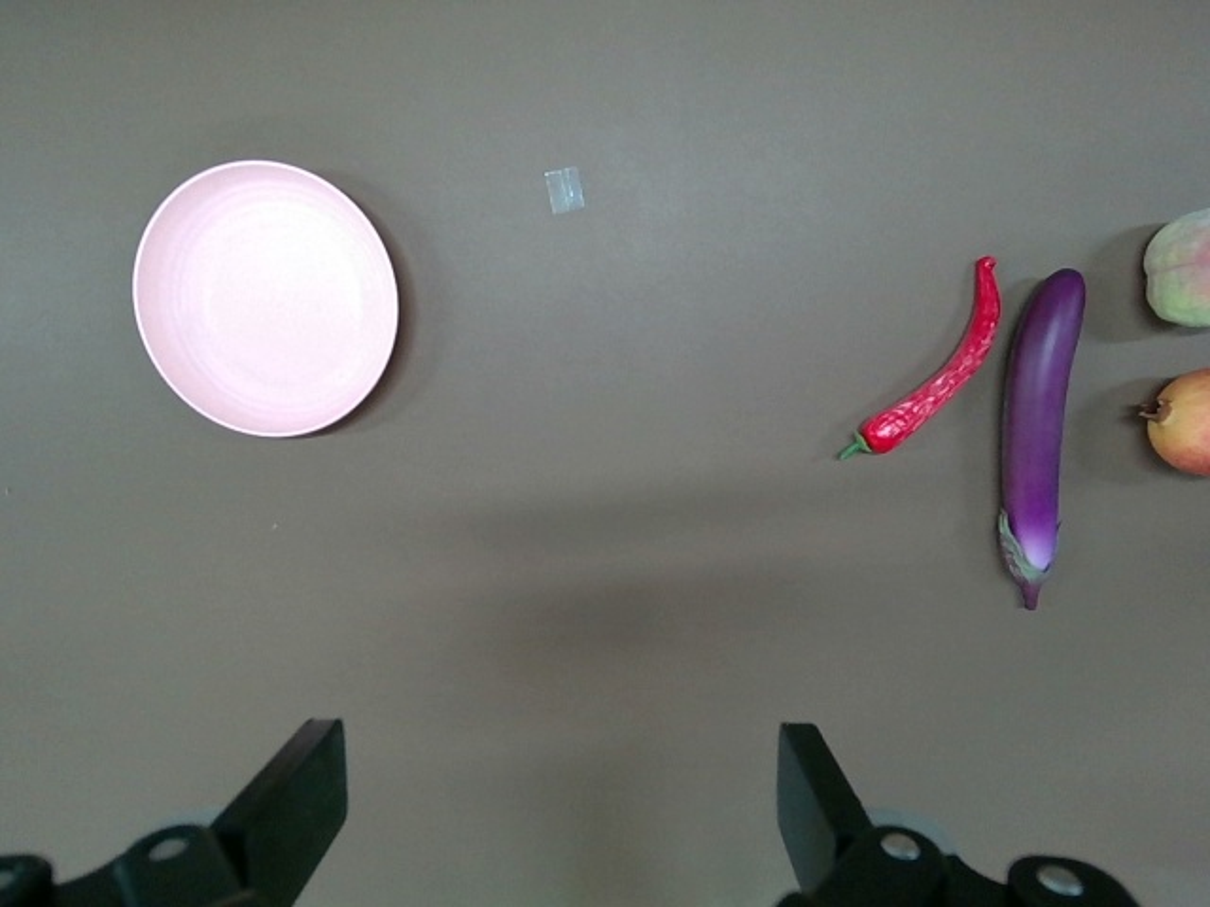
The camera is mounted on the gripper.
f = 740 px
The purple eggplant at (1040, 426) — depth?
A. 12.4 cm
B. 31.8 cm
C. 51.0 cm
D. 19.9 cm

C

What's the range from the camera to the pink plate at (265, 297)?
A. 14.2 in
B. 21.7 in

B

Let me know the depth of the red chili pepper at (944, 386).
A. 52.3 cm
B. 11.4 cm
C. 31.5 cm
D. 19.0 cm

A

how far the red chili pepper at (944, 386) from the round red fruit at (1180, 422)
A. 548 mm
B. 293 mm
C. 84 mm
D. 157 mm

D

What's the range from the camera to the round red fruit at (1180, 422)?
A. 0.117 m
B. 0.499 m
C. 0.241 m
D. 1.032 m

B

